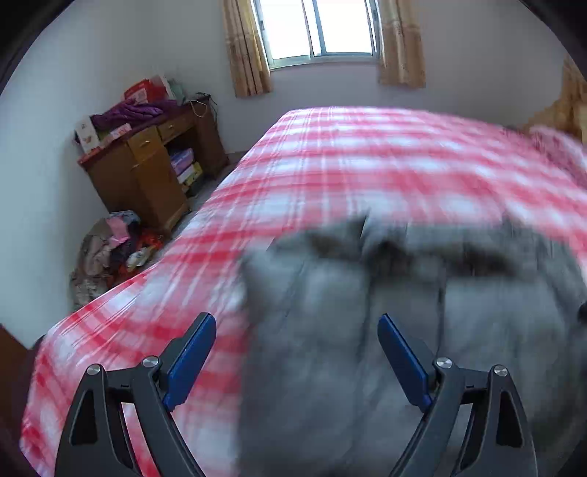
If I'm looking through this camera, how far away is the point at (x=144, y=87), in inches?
The camera is 43.8 inches from the point at (x=144, y=87).
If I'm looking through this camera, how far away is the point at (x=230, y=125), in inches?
The camera is 70.4 inches from the point at (x=230, y=125).
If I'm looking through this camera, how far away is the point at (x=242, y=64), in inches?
The camera is 51.1 inches from the point at (x=242, y=64).
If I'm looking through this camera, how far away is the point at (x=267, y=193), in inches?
The camera is 15.5 inches from the point at (x=267, y=193).
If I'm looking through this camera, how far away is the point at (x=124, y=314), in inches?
The camera is 9.9 inches from the point at (x=124, y=314).
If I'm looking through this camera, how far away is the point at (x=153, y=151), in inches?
The camera is 43.3 inches from the point at (x=153, y=151).
